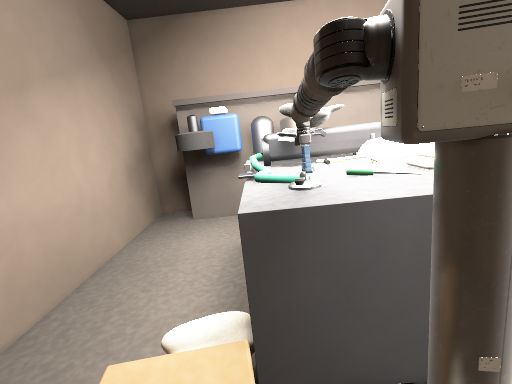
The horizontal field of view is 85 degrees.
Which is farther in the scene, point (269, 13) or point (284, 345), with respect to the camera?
point (269, 13)

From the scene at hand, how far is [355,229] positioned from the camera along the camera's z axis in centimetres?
102.0

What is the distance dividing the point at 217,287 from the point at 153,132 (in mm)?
2808

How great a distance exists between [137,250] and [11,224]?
128.0cm

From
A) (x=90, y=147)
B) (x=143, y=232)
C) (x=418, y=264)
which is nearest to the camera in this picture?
(x=418, y=264)

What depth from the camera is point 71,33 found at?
2538 mm

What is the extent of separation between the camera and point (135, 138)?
143.49 inches

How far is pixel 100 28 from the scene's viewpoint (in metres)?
3.051

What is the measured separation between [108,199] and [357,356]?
8.695ft

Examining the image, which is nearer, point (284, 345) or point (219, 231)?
point (284, 345)

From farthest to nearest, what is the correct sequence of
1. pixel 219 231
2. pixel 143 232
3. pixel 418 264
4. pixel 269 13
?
1. pixel 269 13
2. pixel 143 232
3. pixel 219 231
4. pixel 418 264

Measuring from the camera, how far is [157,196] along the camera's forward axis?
165.25 inches

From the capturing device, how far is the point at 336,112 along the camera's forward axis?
3505mm

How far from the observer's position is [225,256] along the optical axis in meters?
2.555

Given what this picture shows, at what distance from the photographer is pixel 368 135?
2.163 m

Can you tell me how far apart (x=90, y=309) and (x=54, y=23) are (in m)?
2.306

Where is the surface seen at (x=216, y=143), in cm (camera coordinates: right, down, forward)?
(-46.5, -57.1, 330.0)

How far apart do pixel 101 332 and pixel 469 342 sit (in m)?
1.849

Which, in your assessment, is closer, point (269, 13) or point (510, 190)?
point (510, 190)

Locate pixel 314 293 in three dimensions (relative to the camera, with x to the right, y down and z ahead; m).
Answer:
(0.225, 0.390, 1.076)

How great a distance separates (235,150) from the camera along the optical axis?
3.324 meters

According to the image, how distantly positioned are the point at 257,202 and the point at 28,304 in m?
1.759

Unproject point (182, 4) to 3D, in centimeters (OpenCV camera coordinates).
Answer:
(-91.0, -232.1, 347.1)
